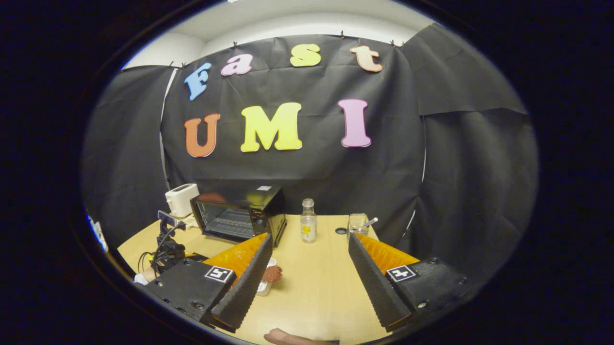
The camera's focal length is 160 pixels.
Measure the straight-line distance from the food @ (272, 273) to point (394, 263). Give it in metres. 0.356 m
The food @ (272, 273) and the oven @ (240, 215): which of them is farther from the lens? the oven
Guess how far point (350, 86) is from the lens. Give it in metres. 0.713 m
